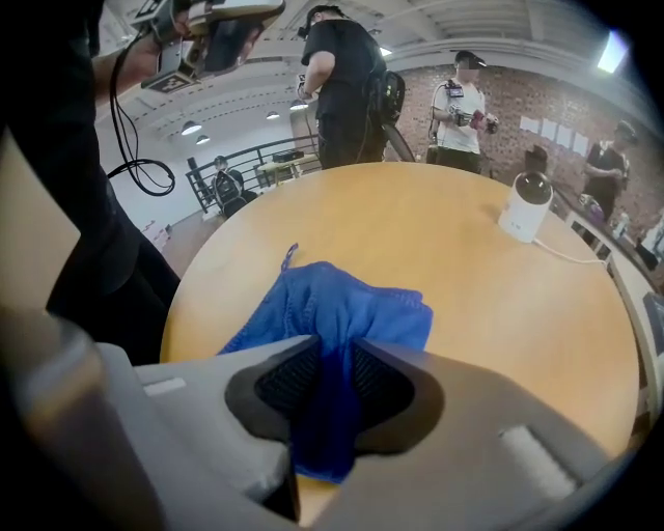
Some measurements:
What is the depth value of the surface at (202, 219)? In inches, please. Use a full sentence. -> The surface at (202, 219) appears at a camera distance of 89.7 inches.
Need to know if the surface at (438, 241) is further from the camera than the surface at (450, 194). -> No.
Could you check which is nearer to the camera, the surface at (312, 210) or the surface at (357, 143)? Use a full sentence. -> In this photo, of the surface at (312, 210) and the surface at (357, 143), the one closer to the camera is the surface at (312, 210).
